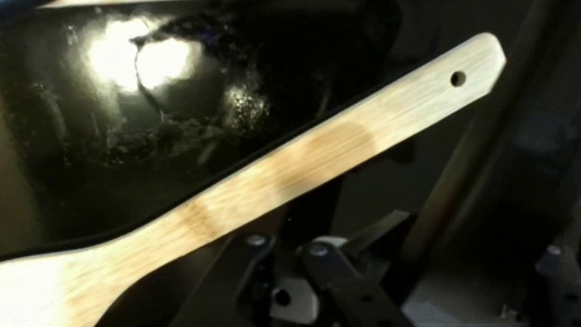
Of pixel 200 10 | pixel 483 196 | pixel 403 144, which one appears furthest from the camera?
pixel 403 144

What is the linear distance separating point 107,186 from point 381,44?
13.4cm

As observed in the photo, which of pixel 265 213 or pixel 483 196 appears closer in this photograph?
pixel 483 196

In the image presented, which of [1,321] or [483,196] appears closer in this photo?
[483,196]

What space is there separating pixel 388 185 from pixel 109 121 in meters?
0.126

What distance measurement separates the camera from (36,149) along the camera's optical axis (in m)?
0.194

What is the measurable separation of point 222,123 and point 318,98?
0.043 m

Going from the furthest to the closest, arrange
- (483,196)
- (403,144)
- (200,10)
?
(403,144) > (200,10) > (483,196)

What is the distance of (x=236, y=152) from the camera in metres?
0.201

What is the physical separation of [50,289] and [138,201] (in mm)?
54

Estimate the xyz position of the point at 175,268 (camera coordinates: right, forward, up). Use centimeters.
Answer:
(-5.4, 21.4, -5.0)

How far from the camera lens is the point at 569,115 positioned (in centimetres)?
8.7

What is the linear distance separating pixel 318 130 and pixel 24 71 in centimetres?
11.7

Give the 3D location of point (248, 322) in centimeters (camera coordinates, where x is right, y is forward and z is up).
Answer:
(-0.9, 9.3, -3.3)

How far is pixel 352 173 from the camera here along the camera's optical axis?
207mm

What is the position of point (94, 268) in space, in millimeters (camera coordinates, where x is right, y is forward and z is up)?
(-86, 203, -46)

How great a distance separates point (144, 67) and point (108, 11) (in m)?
0.024

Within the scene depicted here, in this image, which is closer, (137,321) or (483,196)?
(483,196)

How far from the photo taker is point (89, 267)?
0.664 feet

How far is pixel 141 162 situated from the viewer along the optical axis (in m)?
0.199

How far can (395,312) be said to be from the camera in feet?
0.290

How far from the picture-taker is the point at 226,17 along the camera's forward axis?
0.185 m

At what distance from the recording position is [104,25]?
0.183m
